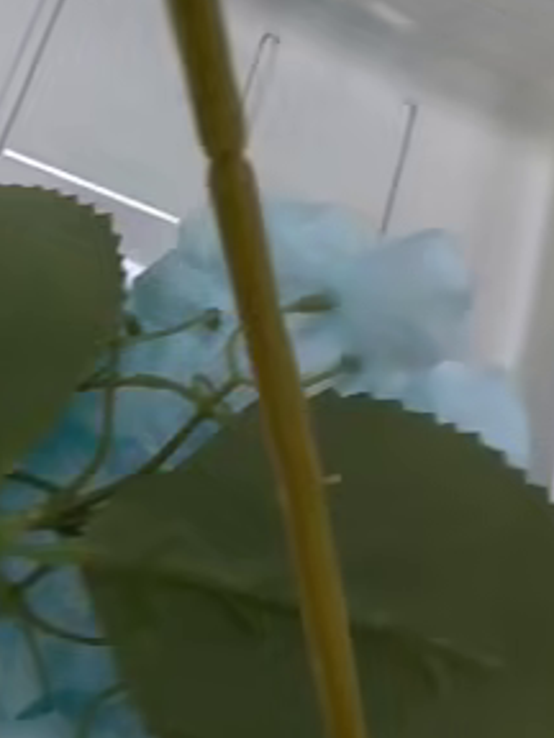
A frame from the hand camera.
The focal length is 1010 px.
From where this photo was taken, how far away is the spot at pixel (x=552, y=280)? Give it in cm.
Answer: 30.8 cm
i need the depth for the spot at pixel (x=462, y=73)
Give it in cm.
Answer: 33.7 cm
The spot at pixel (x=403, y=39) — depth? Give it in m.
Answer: 0.335 m
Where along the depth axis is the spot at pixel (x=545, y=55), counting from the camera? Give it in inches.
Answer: 13.1 in
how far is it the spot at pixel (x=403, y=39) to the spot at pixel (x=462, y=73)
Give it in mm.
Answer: 22 mm
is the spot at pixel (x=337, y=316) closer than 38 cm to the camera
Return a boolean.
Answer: true
